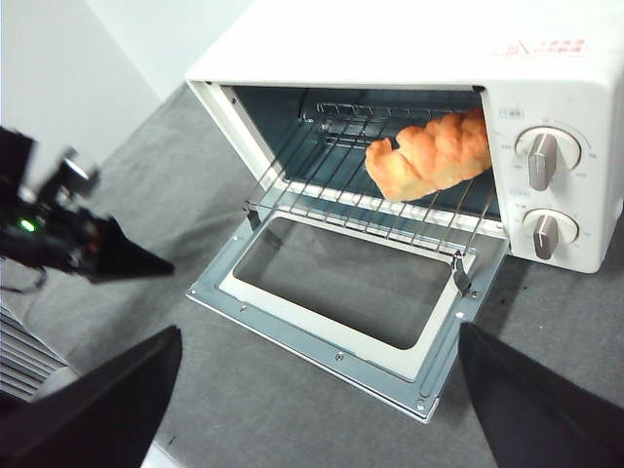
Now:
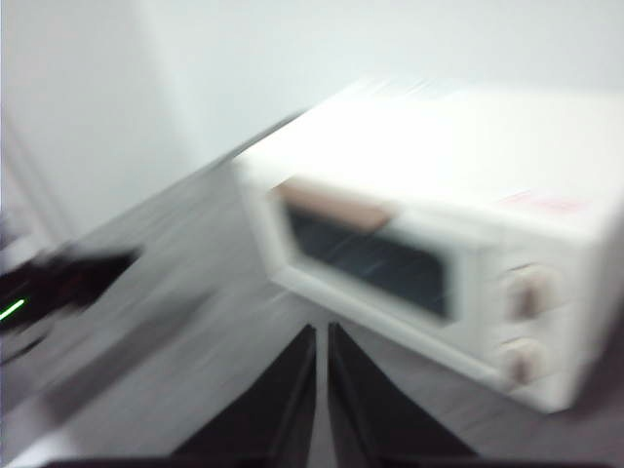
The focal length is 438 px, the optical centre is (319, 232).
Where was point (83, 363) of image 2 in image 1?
[101, 317]
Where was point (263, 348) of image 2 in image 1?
[272, 269]
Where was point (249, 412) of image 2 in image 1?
on the gripper
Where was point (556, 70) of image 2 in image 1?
out of view
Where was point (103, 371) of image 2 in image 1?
[123, 321]
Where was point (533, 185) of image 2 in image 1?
[531, 29]
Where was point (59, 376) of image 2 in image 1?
[83, 334]
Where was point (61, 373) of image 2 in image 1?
[84, 331]
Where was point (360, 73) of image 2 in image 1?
out of view
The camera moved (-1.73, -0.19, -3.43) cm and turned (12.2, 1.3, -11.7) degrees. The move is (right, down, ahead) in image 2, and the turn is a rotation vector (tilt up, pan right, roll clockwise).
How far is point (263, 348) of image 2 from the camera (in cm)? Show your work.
Same point in image 1: (272, 269)
Lens distortion: small
Without the rotation = (272, 269) rotated by (-12.2, -1.3, 11.7) degrees = (243, 354)
Shift in x = 243 − 263 = -20 px
Pixels from centre = 243 − 319 = -76 px
Depth = (focal length × move right − pixels from centre × move ahead) / shift = (438 × (-1.73) − (-76) × (-3.43)) / (-20) = (-757.74 − 260.68) / (-20) = -1018.42 / (-20) = 50.9 cm
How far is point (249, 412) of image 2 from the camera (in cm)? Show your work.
Same point in image 1: it moves with the camera, so can't triangulate
Estimated depth ≈ 7.7 cm
